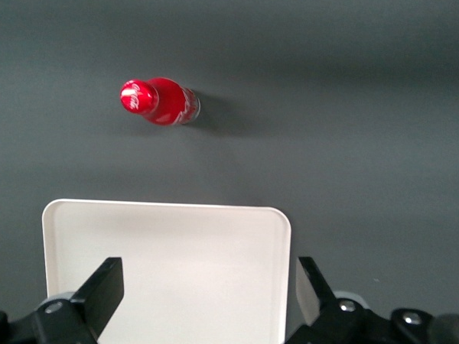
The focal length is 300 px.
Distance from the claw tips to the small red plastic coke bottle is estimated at 168 mm.
